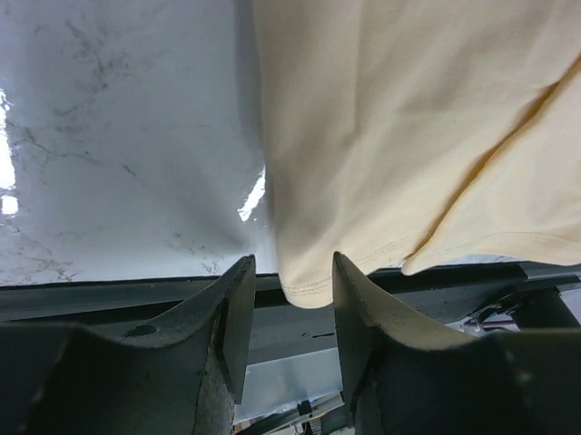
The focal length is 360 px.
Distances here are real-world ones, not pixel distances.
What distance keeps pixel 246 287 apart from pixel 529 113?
11.2 centimetres

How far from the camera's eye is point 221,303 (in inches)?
3.68

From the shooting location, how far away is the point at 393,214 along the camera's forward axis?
5.93 inches

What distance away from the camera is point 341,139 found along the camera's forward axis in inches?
4.03

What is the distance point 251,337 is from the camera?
24.8cm

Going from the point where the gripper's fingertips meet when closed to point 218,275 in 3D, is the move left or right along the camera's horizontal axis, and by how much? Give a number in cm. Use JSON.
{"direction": "left", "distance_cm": 3.4}

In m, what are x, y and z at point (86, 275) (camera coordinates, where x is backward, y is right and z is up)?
(-0.132, -0.078, -0.021)

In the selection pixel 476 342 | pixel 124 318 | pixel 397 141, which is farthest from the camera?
pixel 124 318

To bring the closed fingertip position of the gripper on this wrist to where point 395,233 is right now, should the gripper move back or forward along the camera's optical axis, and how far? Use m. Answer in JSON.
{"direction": "forward", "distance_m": 0.021}

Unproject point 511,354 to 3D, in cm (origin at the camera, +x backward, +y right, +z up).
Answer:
(-3.2, 2.0, -1.3)

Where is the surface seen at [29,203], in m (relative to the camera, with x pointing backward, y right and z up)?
(-0.096, -0.073, 0.004)

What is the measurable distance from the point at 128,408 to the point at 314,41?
7.5 centimetres

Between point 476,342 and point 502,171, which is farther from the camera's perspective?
point 502,171

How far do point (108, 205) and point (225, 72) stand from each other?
55mm

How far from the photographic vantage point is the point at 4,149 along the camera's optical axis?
8.1cm

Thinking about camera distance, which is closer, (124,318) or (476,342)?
(476,342)

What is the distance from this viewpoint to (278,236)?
5.43 inches

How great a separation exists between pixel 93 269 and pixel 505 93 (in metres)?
0.150

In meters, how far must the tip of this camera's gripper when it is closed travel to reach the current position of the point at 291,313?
0.097

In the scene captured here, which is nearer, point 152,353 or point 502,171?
point 152,353

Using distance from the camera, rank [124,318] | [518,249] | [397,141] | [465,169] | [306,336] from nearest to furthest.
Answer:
[397,141], [465,169], [124,318], [518,249], [306,336]

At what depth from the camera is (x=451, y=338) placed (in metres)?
0.067

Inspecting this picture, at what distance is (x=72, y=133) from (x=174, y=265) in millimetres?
75

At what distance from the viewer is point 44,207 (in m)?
0.099

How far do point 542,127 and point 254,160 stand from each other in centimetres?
10.1

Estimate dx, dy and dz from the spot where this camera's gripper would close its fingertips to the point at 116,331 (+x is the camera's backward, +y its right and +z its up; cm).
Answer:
(-2.3, -8.6, -3.6)

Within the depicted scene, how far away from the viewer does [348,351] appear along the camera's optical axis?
10.3 centimetres
